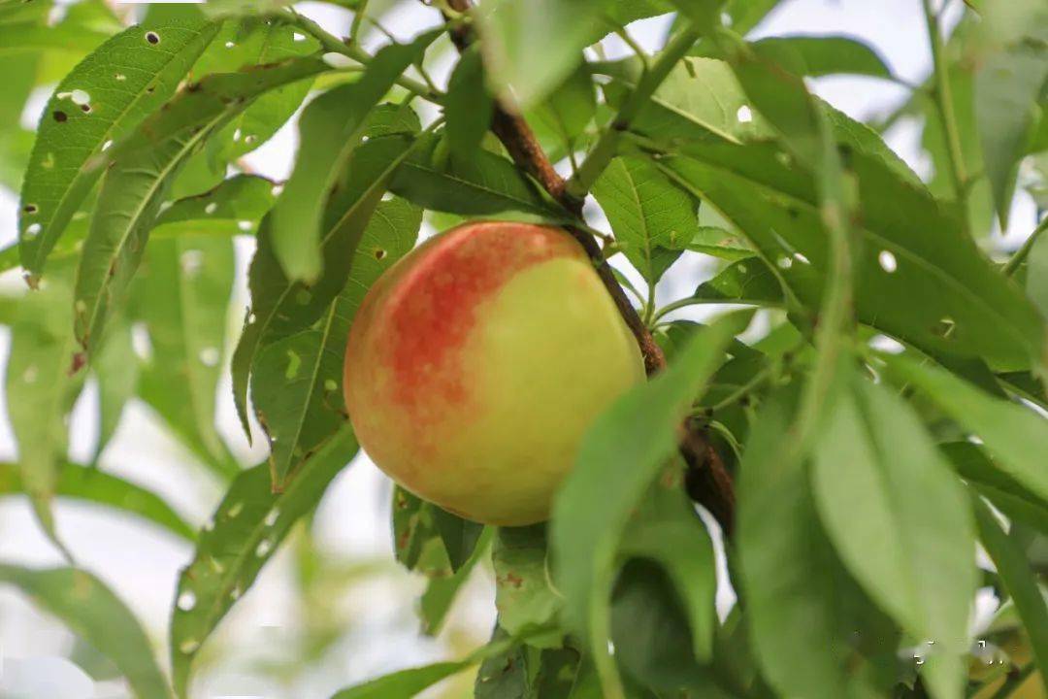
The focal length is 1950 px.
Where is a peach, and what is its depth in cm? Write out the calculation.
Location: (485, 367)
Endpoints: (420, 497), (554, 228)
Span in pixels = √((554 - 420)² + (497 - 228)²) = 301 px
Physical span ≈ 6.8 cm
Distance = focal length × physical span / span in pixels = 1950 × 6.8 / 301 = 44.1 cm
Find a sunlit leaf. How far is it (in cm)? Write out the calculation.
Location: (336, 249)
Endpoints: (233, 396), (398, 136)
Span in pixels = √((398 - 233)² + (396 - 136)²) = 308 px
Physical span ≈ 7.4 cm
Distance = focal length × physical span / span in pixels = 1950 × 7.4 / 308 = 46.9 cm
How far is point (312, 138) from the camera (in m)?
0.414
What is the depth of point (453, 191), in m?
0.467
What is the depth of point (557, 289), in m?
0.444
